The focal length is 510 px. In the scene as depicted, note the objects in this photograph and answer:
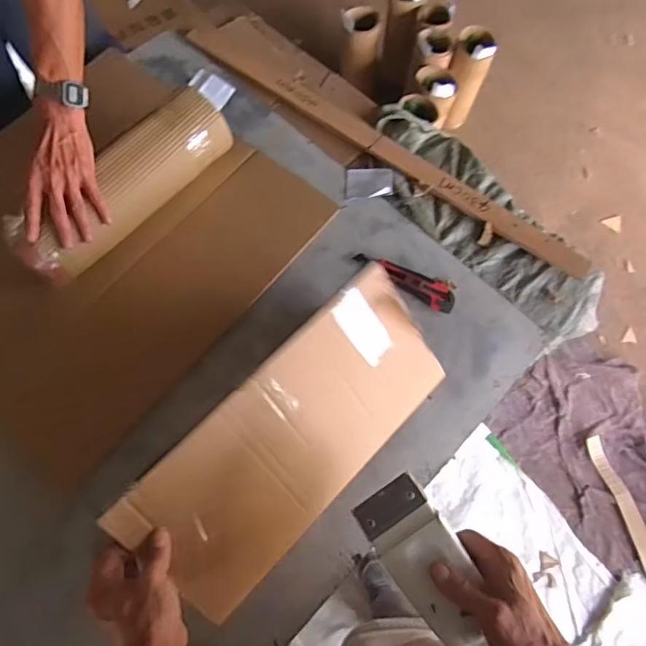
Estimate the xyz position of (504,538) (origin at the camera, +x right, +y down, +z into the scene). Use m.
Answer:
(0.470, 0.556, 1.320)

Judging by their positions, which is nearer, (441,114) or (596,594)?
(596,594)

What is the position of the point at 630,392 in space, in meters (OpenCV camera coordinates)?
(0.901, 0.204, 1.500)

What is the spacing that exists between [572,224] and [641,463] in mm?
798

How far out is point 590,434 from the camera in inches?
56.75

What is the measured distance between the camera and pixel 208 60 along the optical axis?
3.212 feet

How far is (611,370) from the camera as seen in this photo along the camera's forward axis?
1.53m

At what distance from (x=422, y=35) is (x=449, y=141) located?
2.693 ft

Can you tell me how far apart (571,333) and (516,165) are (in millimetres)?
1157

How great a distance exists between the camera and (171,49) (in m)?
0.97

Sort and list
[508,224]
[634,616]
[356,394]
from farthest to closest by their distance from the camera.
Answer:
1. [634,616]
2. [508,224]
3. [356,394]

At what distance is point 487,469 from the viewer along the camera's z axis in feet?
4.53

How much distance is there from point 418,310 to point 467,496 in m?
0.77

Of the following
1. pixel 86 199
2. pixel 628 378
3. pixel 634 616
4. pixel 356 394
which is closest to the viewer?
pixel 356 394

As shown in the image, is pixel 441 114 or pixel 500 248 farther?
pixel 441 114

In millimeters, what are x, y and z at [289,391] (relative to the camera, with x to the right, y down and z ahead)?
(-37, 77, 570)

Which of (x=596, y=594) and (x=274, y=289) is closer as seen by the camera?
(x=274, y=289)

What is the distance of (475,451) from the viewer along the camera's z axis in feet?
4.59

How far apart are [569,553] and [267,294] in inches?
42.96

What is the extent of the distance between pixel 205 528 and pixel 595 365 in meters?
1.38

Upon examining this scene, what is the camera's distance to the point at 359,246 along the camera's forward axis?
84.8 centimetres

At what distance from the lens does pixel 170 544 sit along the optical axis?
517 millimetres

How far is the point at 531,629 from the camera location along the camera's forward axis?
402 mm
